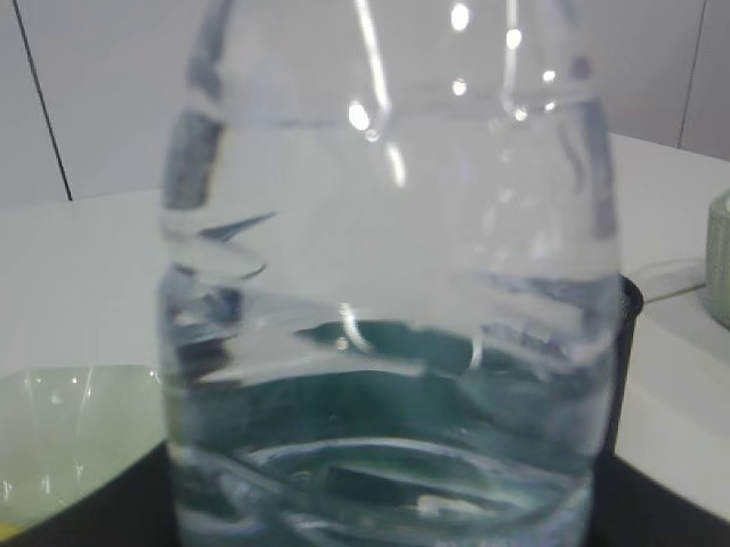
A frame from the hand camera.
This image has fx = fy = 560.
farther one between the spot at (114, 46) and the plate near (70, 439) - The spot at (114, 46).
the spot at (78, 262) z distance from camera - 62.2cm.
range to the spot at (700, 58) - 116.0cm.
